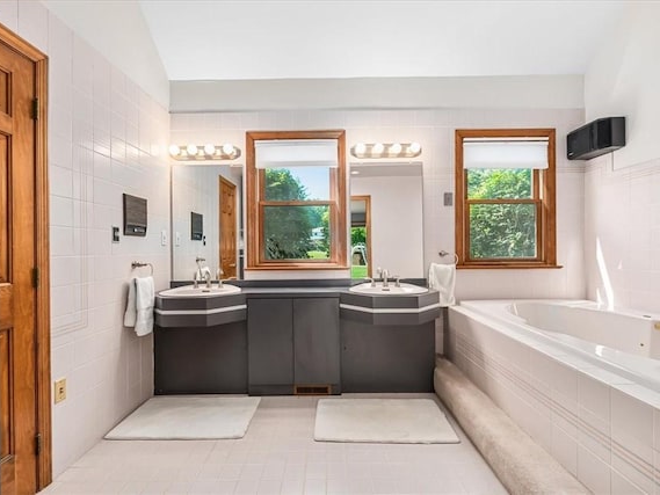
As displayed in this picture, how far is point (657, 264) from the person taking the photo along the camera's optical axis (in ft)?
8.23

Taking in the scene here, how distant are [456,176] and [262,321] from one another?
194 cm

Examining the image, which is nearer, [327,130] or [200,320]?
[200,320]

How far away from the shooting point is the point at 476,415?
2.17 metres

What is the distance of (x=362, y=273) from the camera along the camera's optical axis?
3.19 m

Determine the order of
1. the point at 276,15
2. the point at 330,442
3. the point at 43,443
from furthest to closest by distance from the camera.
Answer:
the point at 276,15 → the point at 330,442 → the point at 43,443

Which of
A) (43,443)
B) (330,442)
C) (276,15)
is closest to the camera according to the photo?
(43,443)

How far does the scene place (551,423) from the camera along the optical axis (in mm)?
1733

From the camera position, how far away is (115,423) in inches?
95.0

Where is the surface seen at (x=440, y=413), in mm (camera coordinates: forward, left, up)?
(2551, -714, -1076)

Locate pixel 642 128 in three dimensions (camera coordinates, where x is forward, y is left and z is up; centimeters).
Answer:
(258, -204, 78)

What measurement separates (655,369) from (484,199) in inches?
80.3

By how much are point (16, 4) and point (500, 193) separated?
329cm

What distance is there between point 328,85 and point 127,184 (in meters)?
1.73

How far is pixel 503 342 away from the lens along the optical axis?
2202mm

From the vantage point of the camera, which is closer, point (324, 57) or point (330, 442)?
point (330, 442)

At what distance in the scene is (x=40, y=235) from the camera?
1779 millimetres

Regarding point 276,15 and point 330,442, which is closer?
point 330,442

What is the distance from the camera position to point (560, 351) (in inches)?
71.3

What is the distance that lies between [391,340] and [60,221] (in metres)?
2.24

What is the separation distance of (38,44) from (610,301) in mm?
3859

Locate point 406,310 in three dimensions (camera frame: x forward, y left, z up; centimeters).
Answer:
(258, -50, -41)

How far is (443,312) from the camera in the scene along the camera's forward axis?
3235 mm
